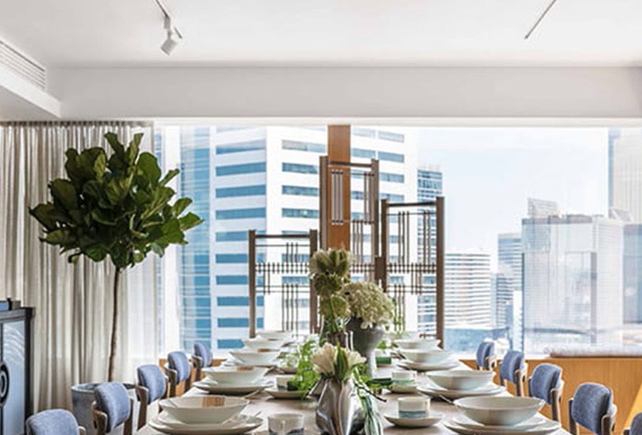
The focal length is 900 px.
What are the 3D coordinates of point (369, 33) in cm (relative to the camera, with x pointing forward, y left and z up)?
(581, -31, 118)

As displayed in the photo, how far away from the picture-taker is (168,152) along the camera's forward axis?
7406 millimetres

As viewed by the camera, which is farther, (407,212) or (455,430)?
(407,212)

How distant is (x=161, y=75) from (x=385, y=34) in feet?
6.13

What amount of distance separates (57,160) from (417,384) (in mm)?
4335

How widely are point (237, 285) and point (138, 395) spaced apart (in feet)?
10.7

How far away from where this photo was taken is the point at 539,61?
6609 millimetres

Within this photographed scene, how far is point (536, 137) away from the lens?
7.57 m

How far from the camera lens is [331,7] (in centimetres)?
522

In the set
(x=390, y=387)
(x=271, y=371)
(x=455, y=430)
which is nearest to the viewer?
(x=455, y=430)

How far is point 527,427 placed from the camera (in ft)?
8.21

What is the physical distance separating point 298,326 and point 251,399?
4026mm

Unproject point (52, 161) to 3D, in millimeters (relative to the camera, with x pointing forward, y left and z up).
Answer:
(6958, 2069, 425)

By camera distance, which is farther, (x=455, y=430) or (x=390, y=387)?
(x=390, y=387)

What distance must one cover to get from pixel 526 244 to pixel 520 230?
5.1 inches

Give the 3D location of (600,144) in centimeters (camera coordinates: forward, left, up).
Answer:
(753, -235, 61)

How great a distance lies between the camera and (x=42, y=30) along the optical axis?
5.71m

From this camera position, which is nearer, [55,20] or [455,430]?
[455,430]

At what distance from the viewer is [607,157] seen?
7517mm

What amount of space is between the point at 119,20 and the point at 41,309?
2500 millimetres

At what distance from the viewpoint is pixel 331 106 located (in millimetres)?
6770

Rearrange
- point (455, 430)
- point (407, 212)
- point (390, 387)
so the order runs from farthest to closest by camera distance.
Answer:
1. point (407, 212)
2. point (390, 387)
3. point (455, 430)

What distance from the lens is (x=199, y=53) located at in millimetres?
6385
